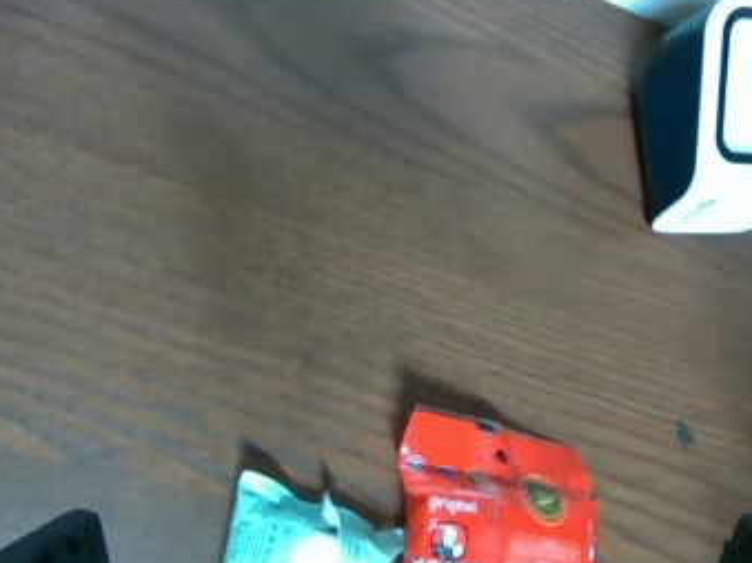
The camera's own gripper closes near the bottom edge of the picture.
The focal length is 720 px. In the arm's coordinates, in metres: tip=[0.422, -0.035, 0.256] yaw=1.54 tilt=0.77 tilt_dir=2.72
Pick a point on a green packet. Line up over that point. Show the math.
Green packet: at (307, 561)
Spot straight below the gripper: (206, 497)
Gap right in the image ≈ 0.042 m
Gap up in the image ≈ -0.027 m
Image right, in the arm's axes = (cos(yaw), sin(yaw)) = (cos(1.54), sin(1.54)) = (0.031, 1.000)
Image up, in the arm's axes = (-sin(yaw), cos(yaw)) = (-1.000, 0.031)
Move = gap right × image right + gap up × image up = 0.042 × (0.031, 1.000) + (-0.027) × (-1.000, 0.031) = (0.028, 0.041) m
New position = tip + move = (0.422, -0.035) + (0.028, 0.041) = (0.450, 0.006) m
Distance to move = √(0.028² + 0.041²) = 0.050 m
Lined up to begin with (within 0.02 m)? 0.050 ≥ 0.02, so no
